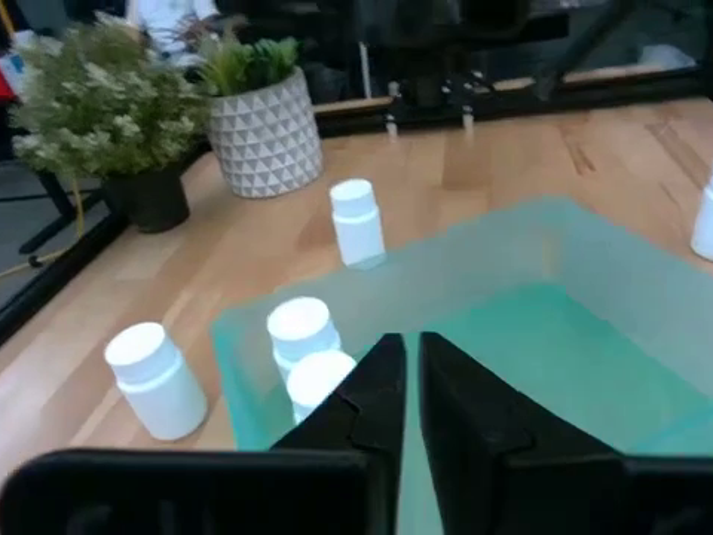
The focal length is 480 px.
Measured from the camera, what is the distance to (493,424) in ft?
0.21

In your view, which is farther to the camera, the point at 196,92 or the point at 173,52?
the point at 173,52

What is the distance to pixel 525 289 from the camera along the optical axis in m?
0.36

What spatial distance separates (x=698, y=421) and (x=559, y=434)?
0.17 meters

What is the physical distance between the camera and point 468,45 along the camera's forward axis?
0.33 m

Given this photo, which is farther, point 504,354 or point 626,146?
point 626,146

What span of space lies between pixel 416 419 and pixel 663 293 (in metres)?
0.16

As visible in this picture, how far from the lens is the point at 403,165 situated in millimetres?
588

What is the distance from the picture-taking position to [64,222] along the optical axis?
108.74 inches

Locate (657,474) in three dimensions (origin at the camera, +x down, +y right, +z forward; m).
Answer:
(0.015, 0.022, 0.034)

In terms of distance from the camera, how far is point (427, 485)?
0.25 meters

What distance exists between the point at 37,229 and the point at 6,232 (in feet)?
0.72

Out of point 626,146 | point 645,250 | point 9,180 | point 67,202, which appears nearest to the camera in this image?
point 645,250

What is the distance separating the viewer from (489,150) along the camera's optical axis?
58.1 centimetres

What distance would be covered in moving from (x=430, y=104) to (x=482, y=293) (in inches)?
15.54

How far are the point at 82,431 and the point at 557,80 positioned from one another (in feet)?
2.14

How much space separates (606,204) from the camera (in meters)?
0.44

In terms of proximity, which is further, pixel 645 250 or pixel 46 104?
pixel 46 104

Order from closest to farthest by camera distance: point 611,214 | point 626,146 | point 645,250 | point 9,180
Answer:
point 645,250, point 611,214, point 626,146, point 9,180

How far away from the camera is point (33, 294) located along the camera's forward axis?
461 mm

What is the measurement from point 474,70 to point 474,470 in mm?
733

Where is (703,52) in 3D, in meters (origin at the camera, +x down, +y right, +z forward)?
(-0.265, 0.429, 0.591)

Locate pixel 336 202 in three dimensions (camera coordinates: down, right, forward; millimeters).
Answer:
(-53, -16, 395)
